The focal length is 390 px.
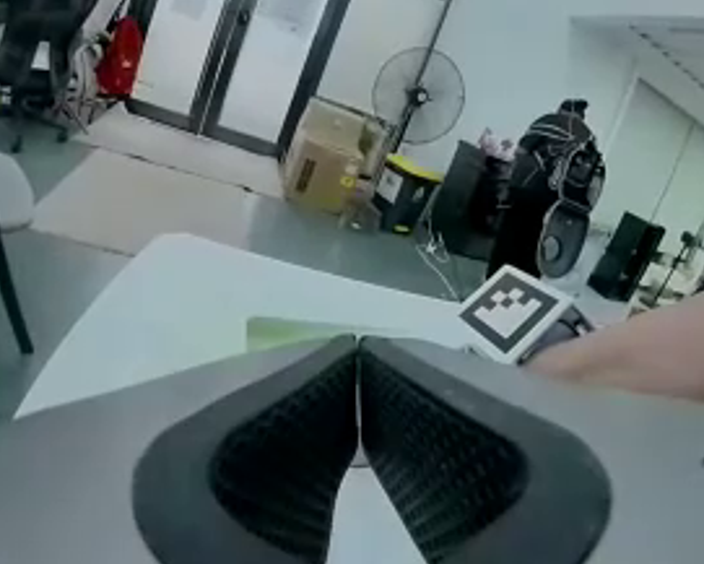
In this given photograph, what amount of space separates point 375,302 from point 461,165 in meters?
2.85

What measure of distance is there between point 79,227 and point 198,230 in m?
0.61

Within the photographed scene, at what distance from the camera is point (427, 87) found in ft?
9.67

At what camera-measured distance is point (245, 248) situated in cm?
205.3

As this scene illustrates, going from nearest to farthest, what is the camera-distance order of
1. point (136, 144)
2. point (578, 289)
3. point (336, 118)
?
1. point (136, 144)
2. point (336, 118)
3. point (578, 289)

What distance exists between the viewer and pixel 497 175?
2.91m

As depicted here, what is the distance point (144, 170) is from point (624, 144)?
506.5 cm

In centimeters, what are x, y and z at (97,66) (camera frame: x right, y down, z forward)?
(-193.9, -147.5, 229.0)

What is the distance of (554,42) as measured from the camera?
310.5 cm

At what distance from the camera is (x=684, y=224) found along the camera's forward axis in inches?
195.02

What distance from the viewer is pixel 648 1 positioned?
2212 millimetres

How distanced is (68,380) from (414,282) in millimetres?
2337

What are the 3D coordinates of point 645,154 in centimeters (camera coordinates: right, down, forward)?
(379.4, -138.1, 415.7)

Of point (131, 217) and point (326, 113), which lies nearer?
point (131, 217)

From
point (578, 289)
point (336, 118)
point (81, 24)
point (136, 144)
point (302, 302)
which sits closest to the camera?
point (302, 302)

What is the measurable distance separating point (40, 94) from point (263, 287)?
232.4 cm

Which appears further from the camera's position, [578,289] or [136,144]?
[578,289]

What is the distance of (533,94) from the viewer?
3360 millimetres

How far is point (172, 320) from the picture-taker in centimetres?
38.7

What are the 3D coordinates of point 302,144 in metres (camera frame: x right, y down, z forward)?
(-0.355, -0.959, 2.632)

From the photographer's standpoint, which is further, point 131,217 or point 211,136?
point 211,136

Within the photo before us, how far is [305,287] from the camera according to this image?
533 mm

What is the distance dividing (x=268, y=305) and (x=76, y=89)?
2.97m
